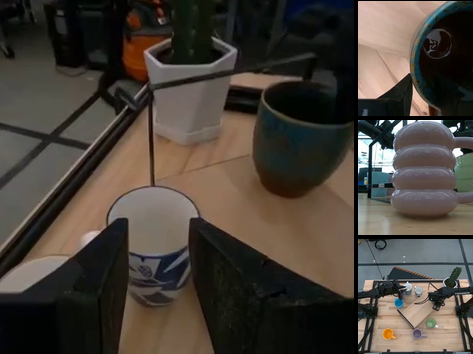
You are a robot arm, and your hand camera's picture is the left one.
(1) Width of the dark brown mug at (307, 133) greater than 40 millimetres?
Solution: yes
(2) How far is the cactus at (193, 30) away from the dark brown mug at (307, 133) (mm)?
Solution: I get 240 millimetres.
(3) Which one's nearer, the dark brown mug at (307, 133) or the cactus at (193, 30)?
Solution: The dark brown mug, it seems.
